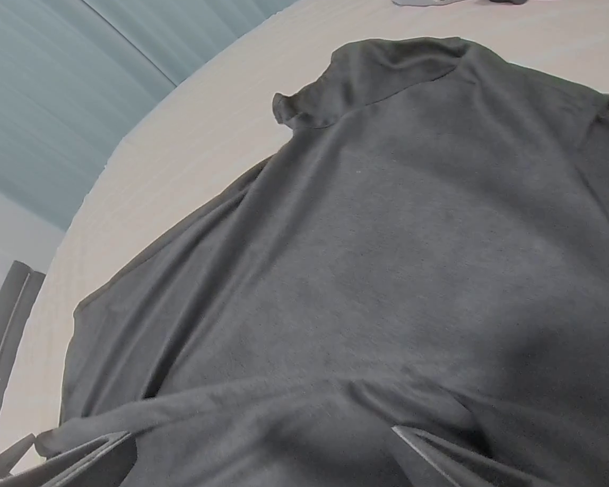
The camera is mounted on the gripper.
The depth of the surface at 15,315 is 125.7 centimetres.
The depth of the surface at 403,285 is 12.9 centimetres.
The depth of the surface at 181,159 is 43.0 centimetres.
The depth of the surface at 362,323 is 12.8 centimetres.
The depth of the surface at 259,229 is 20.8 centimetres.
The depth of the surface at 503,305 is 10.4 centimetres.
